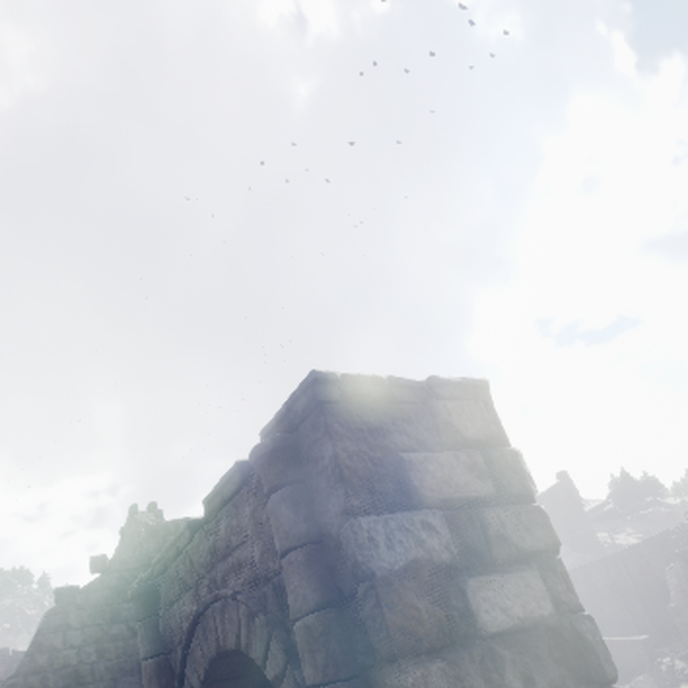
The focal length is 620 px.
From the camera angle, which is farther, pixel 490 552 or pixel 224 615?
pixel 224 615

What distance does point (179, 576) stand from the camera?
935 centimetres

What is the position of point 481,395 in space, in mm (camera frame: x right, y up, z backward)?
(1624, -737, -7607)

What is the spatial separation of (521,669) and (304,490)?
262 cm

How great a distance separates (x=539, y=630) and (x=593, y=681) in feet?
2.33

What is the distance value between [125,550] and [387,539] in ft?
54.1

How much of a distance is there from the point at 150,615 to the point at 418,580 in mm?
6530

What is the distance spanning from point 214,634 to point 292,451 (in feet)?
11.4

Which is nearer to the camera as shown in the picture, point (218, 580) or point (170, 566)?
point (218, 580)

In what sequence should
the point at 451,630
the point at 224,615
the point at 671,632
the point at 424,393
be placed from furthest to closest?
the point at 671,632 > the point at 224,615 > the point at 424,393 > the point at 451,630

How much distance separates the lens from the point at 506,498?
6766 mm

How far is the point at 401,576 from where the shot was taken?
5463mm

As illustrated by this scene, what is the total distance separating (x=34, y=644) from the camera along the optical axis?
43.3 ft

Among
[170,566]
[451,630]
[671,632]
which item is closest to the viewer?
[451,630]

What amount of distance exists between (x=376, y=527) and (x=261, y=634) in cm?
254

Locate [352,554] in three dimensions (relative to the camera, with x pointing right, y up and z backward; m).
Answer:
(0.06, -1.99, -5.50)

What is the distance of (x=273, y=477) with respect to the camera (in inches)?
253

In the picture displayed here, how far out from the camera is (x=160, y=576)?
1014 cm

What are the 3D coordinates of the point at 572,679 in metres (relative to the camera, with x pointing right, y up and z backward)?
(2.16, -3.28, -5.84)

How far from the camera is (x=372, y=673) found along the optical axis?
5291 mm

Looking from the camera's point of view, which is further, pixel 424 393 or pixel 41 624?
pixel 41 624

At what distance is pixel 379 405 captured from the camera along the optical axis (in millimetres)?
6680

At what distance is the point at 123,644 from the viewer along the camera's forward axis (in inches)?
548
